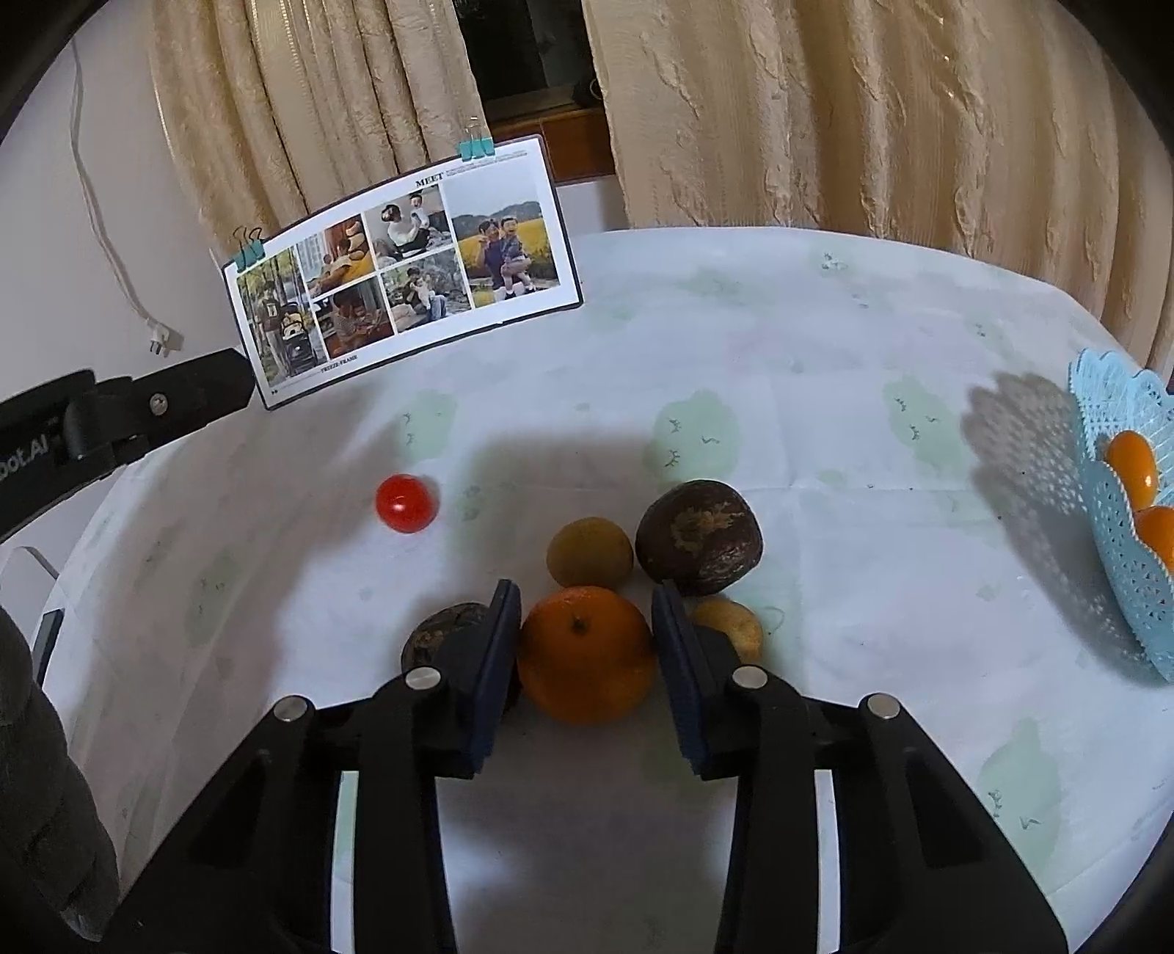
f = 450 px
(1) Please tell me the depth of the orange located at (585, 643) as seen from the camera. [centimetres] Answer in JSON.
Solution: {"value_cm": 10.9}
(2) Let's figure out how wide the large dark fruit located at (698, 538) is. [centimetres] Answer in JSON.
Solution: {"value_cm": 4.0}
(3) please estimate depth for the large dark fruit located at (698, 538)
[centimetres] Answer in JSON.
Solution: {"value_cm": 13.8}
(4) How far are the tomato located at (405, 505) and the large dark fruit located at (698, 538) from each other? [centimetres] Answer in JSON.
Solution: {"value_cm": 11.9}
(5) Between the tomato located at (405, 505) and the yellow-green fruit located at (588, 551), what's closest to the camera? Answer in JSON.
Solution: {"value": "yellow-green fruit"}
